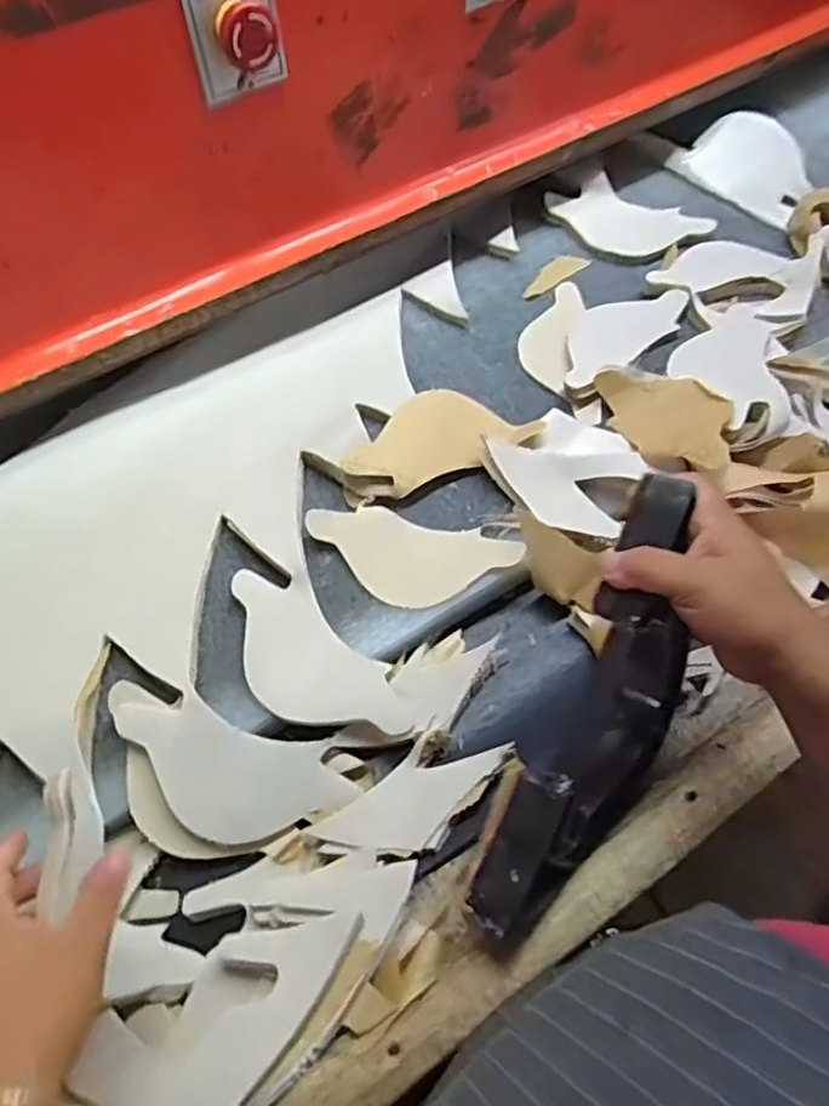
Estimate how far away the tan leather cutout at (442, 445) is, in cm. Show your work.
Endpoints: (354, 495), (539, 420)
Physical size ≈ 16.2 cm
Apparent size = √((539 − 354)² + (495 − 420)²) = 200 px
Focal length ≈ 730 px
Depth = focal length × physical size / apparent size = 730 × 16.2 / 200 = 59.1 cm
